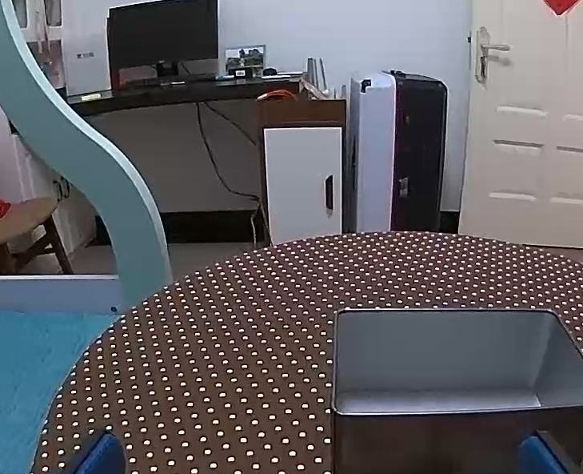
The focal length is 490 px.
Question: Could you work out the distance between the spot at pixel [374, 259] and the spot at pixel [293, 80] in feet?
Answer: about 4.3 feet

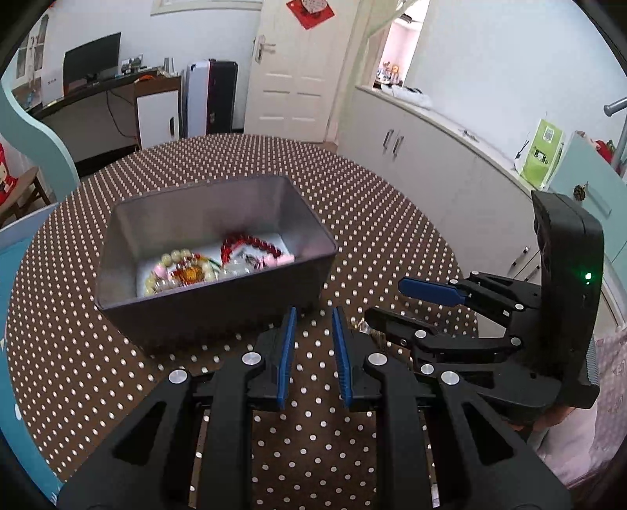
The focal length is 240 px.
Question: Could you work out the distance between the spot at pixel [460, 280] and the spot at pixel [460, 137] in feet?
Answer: about 2.6 feet

